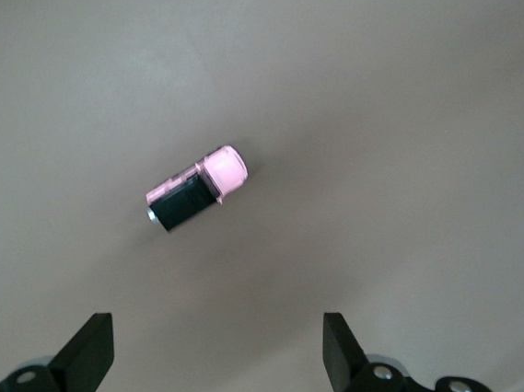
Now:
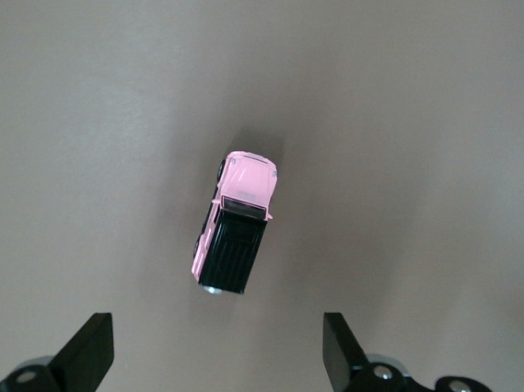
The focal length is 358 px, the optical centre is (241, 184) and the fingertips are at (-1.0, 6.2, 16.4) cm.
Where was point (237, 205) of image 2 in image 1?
[208, 179]
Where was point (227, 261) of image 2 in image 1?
[175, 206]
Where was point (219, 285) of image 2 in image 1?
[160, 216]
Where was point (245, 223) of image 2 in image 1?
[204, 192]
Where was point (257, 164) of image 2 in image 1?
[237, 165]
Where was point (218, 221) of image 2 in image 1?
[190, 178]
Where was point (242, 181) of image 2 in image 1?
[221, 168]
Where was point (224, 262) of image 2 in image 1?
[173, 205]
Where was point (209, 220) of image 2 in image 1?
[183, 173]
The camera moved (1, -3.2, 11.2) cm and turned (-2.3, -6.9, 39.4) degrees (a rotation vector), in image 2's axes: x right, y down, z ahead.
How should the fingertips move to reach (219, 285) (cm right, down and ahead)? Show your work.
Match in image 1: (160, 216)
Lens distortion: small
Corrected for the turn = (160, 216) rotated by (2.3, 6.9, -39.4) degrees = (234, 231)
Disparity in y = 231 - 285 = -54 px
Pixels from centre = 231 - 184 = 47 px
Depth = (focal length * move down - pixels from centre * move ahead) / disparity = (358 * (-3.2) - 47 * 11.2) / (-54) = (-1145.6 - 526.4) / (-54) = -1672 / (-54) = 31.0 cm
Right of the camera = (x - centre x) * depth / focal length = (219 - 241) * 31.0 / 358 = -1.9 cm
Down from the camera = (y - centre y) * depth / focal length = (285 - 184) * 31.0 / 358 = 8.7 cm
From the fingertips = (right, down, depth) - fingertips = (-1.9, 8.7, 31.0) - (-1.0, 6.2, 16.4) = (-0.9, 2.5, 14.6) cm
Would the fingertips close on that exact spot? no
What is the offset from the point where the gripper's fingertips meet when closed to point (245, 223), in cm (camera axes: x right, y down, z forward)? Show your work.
Match in image 1: (204, 192)
Lens distortion: small
Corrected for the turn = (204, 192) rotated by (2.3, 6.9, -39.4) degrees = (253, 186)
Disparity in y = 186 - 223 = -37 px
Pixels from centre = 186 - 184 = 2 px
Depth = (focal length * move down - pixels from centre * move ahead) / disparity = (358 * (-3.2) - 2 * 11.2) / (-37) = (-1145.6 - 22.4) / (-37) = -1168 / (-37) = 31.6 cm
Right of the camera = (x - centre x) * depth / focal length = (245 - 241) * 31.6 / 358 = 0.4 cm
Down from the camera = (y - centre y) * depth / focal length = (223 - 184) * 31.6 / 358 = 3.4 cm
From the fingertips = (right, down, depth) - fingertips = (0.4, 3.4, 31.6) - (-1.0, 6.2, 16.4) = (1.4, -2.8, 15.2) cm
Would the fingertips close on that exact spot? no
